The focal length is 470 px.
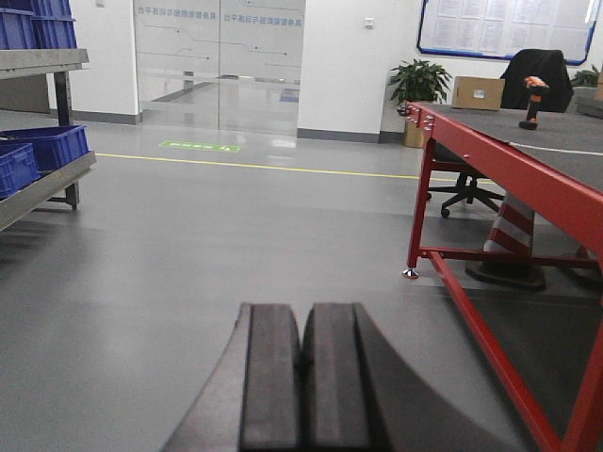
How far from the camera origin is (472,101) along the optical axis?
7.414 ft

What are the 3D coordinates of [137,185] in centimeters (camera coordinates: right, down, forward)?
(-112.2, -16.8, 319.5)

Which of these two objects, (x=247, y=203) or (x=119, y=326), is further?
(x=247, y=203)

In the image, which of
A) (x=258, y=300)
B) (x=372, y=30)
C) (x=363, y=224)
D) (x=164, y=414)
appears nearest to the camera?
(x=164, y=414)

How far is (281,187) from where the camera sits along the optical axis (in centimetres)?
340.3

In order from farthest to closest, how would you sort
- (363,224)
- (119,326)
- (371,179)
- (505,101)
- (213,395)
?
(371,179) → (505,101) → (363,224) → (119,326) → (213,395)

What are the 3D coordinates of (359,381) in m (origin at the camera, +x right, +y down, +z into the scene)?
(0.011, 0.033, 0.089)

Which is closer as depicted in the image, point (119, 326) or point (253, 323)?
point (253, 323)

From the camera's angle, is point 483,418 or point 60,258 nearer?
point 483,418

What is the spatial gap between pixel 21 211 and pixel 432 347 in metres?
1.678

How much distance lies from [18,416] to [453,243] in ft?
7.080

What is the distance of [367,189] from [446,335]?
1.855 meters

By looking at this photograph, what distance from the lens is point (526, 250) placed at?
7.254ft

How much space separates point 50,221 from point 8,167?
69.1cm

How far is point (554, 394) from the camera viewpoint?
1.494 meters

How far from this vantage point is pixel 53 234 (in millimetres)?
2363

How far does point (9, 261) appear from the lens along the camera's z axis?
206.7 centimetres

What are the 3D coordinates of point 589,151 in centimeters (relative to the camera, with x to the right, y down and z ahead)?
(80.8, -16.6, 130.4)

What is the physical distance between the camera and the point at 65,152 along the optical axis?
228.7cm

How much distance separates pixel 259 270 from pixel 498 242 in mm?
1157

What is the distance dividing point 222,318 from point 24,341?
658 millimetres

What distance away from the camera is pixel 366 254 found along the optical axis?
238.8cm

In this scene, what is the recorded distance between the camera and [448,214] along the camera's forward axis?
3051 millimetres
